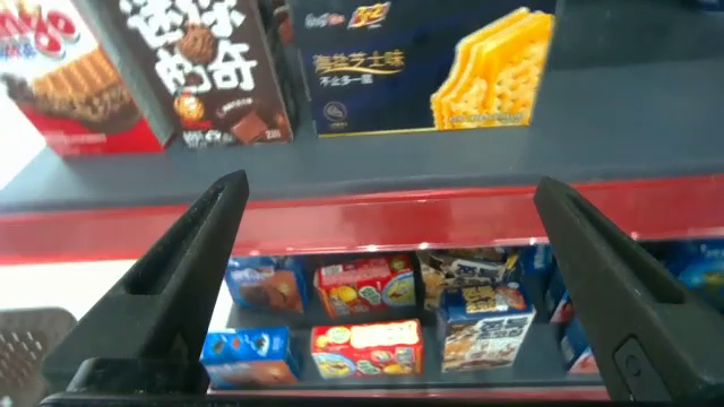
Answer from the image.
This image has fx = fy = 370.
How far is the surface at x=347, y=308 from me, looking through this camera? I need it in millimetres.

Roughly 616 mm.

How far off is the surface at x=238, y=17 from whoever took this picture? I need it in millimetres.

Roughly 217 mm.

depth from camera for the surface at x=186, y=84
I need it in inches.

Roughly 9.8 in.

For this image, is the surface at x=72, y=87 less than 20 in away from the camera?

Yep.

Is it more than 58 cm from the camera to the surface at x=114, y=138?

Nope.

